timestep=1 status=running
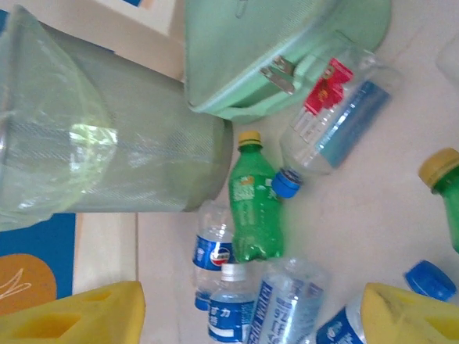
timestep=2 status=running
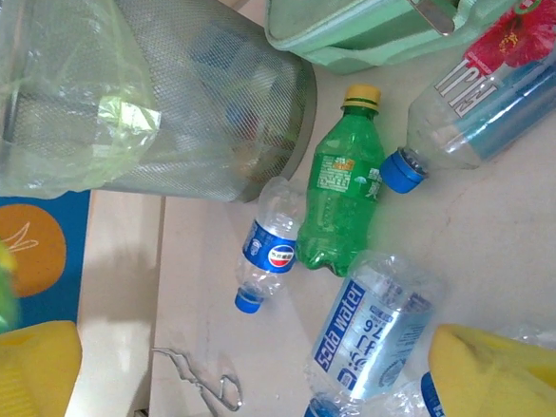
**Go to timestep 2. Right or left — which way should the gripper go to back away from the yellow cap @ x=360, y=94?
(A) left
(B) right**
A

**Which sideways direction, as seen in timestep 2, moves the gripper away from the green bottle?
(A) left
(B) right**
A

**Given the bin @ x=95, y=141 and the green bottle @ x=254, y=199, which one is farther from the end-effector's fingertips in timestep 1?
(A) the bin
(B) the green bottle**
A

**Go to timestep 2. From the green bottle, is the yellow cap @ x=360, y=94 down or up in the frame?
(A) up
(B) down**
A

